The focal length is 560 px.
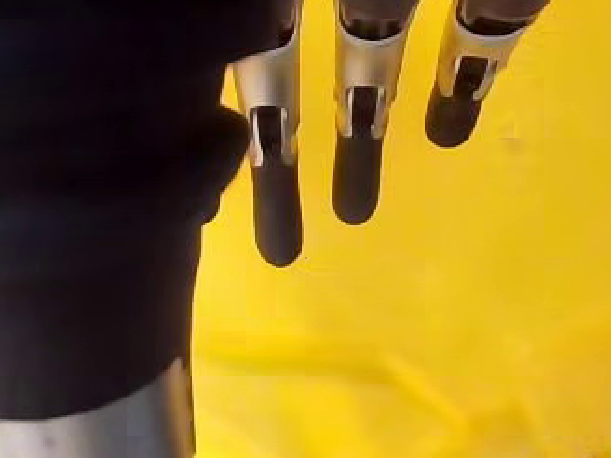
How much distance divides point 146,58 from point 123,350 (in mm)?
28

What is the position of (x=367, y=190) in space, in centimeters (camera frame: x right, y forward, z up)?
(1.7, 15.6, 1.1)

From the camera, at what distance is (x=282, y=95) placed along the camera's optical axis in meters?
0.126

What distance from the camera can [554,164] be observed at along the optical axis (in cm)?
21.9

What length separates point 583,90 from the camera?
0.660ft

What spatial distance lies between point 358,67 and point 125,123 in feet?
0.270

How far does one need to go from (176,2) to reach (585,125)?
196 mm

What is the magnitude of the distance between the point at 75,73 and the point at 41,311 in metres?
0.021

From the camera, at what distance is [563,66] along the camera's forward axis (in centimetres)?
19.6

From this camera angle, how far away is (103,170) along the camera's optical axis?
0.160ft

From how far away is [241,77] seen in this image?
0.123 m

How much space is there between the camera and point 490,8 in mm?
99

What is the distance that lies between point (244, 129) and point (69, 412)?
0.037 m

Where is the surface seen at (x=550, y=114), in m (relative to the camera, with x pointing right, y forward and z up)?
(0.088, 0.206, 0.041)

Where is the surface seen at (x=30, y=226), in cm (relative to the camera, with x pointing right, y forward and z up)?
(-2.3, 4.7, 0.0)

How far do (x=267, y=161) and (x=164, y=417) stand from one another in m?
0.083

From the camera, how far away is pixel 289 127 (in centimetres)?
13.3

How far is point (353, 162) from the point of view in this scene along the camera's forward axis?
0.150 metres
